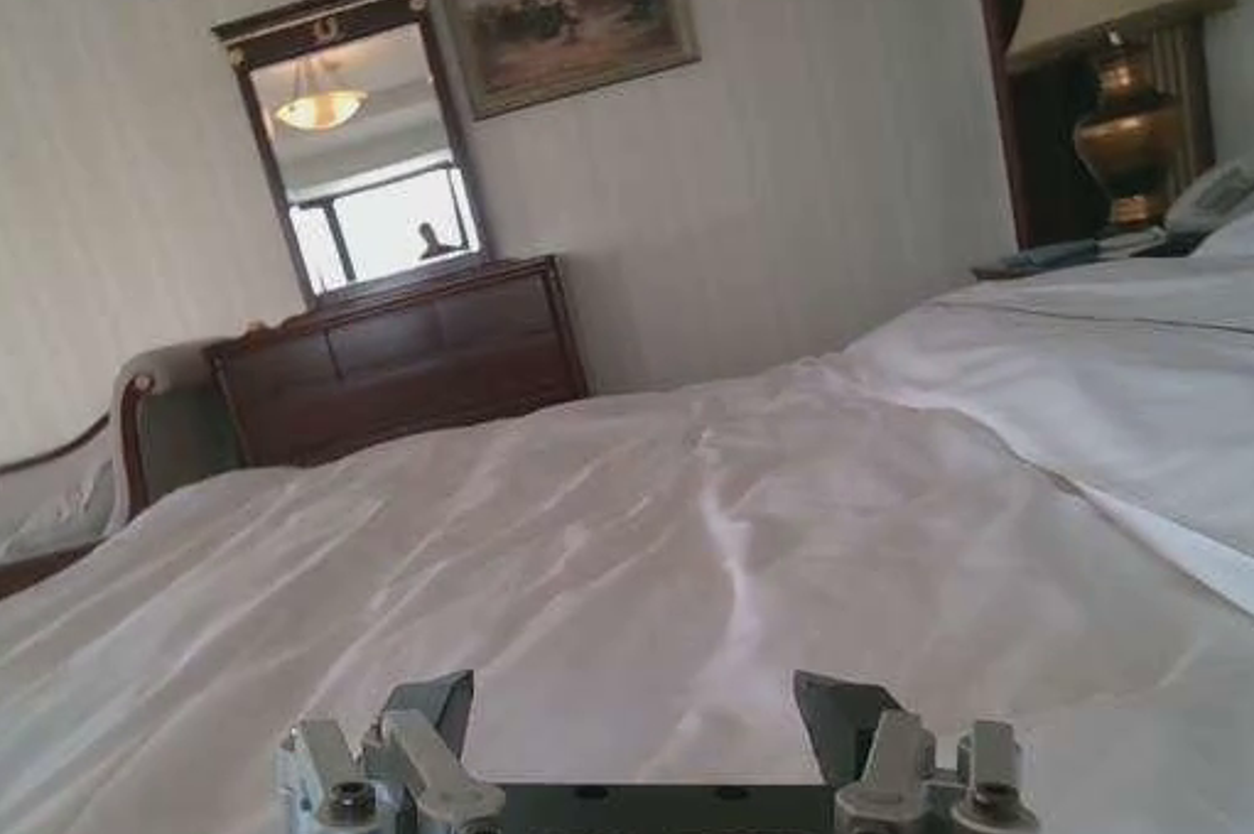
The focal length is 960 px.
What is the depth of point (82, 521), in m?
2.936
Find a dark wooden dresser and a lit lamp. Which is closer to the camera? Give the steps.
Dark wooden dresser: pixel (396, 359), depth: about 298.5 cm
Lit lamp: pixel (1112, 33), depth: about 193.9 cm
Compare the depths: 193.9 < 298.5
Closer to the camera: lit lamp
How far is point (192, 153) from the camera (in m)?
3.305
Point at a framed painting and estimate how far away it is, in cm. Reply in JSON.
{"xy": [560, 1], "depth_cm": 316.0}
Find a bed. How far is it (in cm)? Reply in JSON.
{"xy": [801, 550], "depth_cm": 62.9}
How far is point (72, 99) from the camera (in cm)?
327.3
